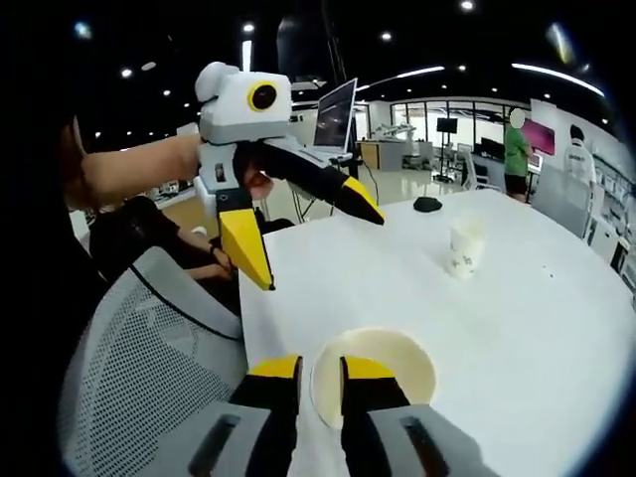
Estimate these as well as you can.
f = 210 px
When the surface at 238,373 and the surface at 448,247 are compared by distance to the camera, the closer is the surface at 238,373.
Of the two, the surface at 453,398 and the surface at 432,342, the one nearest the camera is the surface at 453,398.
Looking through the camera, the surface at 438,148 is about 159.0 inches away.
The straight-line distance between the surface at 432,342 and the surface at 438,148 is 216.0 inches.
